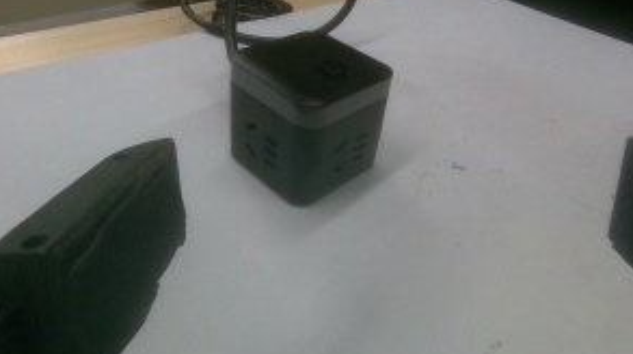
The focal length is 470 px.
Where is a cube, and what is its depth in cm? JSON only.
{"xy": [307, 126], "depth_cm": 19.5}
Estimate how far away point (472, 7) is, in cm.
50.7
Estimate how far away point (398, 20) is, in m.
0.445
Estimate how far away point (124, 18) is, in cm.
41.6
